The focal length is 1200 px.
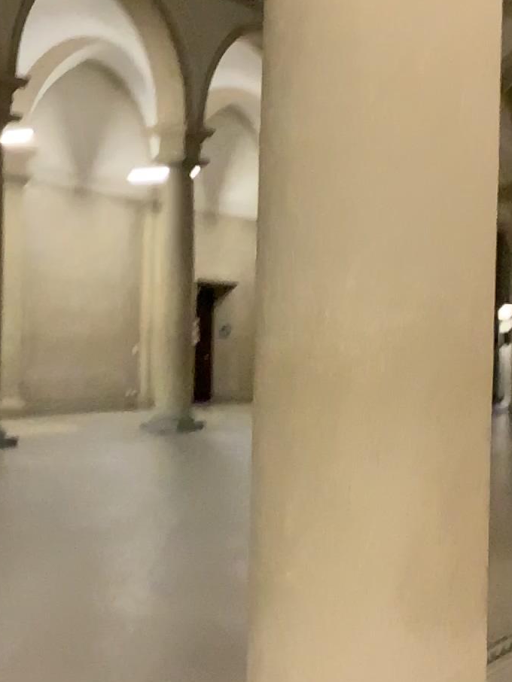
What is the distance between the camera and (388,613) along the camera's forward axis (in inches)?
98.5

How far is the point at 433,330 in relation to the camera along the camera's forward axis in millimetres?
2526

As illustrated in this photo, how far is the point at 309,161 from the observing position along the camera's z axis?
2.55 meters

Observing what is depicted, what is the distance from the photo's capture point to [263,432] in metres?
2.61

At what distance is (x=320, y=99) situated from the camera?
253cm

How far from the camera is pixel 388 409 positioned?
2498 mm

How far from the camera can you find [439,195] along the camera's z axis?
8.28ft

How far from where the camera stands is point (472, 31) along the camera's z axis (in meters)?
2.55

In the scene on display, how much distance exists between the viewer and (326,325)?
2510mm
